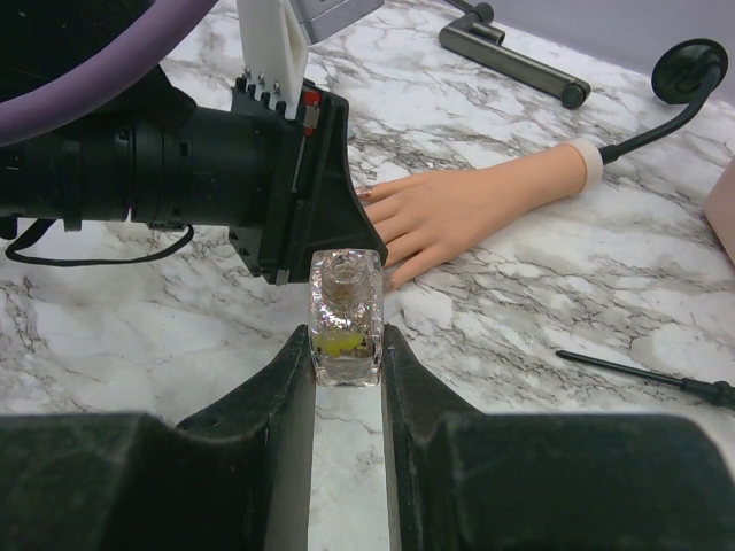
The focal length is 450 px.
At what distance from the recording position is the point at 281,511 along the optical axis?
3.11 inches

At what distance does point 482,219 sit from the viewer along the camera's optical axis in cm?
35.3

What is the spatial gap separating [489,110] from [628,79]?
196mm

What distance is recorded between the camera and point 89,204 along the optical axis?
0.593 ft

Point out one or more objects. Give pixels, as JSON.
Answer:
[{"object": "open clear glitter polish bottle", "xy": [345, 316]}]

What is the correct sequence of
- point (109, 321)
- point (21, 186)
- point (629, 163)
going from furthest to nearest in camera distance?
point (629, 163) > point (109, 321) > point (21, 186)

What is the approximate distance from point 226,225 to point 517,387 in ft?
0.694

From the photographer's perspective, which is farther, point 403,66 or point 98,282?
point 403,66

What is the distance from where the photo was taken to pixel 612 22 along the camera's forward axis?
54.0cm

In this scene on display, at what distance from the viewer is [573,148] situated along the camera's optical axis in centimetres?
37.8

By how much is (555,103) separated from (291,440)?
1.703 feet

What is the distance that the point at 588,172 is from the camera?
1.235 feet

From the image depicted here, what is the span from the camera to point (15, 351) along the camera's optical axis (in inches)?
11.95

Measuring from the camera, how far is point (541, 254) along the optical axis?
0.370 meters

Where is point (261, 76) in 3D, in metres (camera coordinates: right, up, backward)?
(-0.052, 0.096, -0.213)

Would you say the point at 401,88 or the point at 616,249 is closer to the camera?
the point at 616,249

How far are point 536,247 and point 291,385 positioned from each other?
1.055ft

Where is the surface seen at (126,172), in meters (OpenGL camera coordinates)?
(-0.099, 0.043, -0.181)
